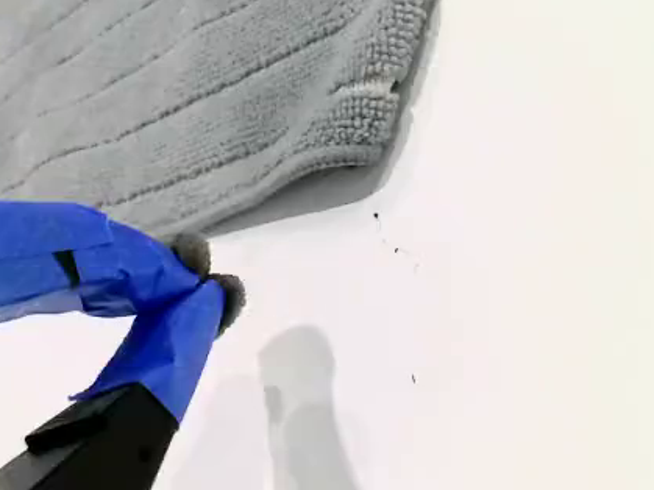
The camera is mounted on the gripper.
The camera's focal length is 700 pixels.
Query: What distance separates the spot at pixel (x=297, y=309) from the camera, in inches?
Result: 6.5
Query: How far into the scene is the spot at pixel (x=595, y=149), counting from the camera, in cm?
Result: 12.9
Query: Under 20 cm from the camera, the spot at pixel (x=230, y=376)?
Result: Yes.
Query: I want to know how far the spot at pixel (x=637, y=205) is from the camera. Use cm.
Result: 12.1
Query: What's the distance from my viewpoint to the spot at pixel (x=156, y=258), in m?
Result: 0.114
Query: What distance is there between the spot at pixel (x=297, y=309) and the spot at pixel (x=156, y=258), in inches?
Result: 2.2
